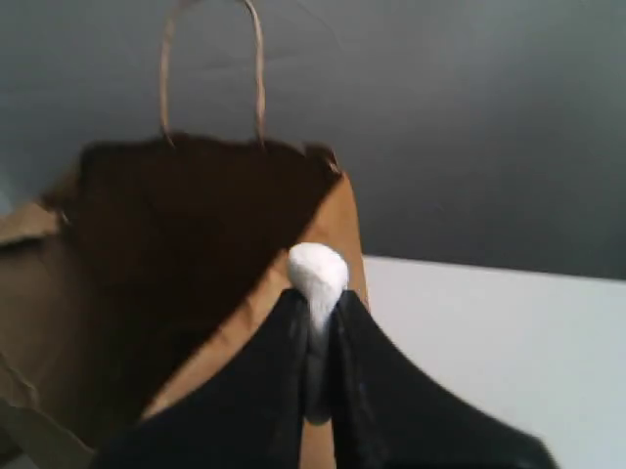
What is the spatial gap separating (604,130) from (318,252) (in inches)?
26.21

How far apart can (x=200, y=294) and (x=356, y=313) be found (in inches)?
13.40

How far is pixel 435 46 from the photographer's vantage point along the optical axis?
64.3 centimetres

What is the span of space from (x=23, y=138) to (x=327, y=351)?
3.507 feet

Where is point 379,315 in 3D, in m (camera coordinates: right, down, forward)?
(0.071, 0.107, 0.514)

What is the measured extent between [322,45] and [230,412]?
68.4 cm

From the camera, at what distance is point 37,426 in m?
0.184

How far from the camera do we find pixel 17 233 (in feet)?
0.997

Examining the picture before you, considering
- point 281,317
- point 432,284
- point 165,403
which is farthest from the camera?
point 432,284

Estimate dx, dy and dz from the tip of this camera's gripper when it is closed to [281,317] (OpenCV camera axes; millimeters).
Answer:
(-8, -13, -22)

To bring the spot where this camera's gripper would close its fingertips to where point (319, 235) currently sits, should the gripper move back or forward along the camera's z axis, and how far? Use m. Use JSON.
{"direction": "forward", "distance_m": 0.110}

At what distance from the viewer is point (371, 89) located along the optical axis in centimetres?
70.9

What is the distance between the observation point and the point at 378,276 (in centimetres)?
55.6

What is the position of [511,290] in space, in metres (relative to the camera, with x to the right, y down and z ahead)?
(0.211, 0.081, 0.516)

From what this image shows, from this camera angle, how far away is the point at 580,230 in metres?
0.754

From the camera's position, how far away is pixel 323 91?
2.417 ft

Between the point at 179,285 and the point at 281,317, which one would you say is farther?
the point at 179,285

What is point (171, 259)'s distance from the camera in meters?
0.391

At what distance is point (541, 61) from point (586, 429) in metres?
0.436

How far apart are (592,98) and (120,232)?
1.939ft

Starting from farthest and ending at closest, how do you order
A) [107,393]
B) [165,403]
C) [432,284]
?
[432,284], [107,393], [165,403]

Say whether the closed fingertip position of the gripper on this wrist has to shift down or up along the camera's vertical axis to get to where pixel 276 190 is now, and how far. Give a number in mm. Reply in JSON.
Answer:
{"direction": "up", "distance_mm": 50}

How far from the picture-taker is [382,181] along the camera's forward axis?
0.803 meters

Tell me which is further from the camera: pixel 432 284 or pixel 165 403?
pixel 432 284

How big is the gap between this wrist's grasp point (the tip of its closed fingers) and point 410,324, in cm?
40.1

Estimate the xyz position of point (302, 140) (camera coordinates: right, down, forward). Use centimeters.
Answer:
(-1.6, -12.5, 80.4)
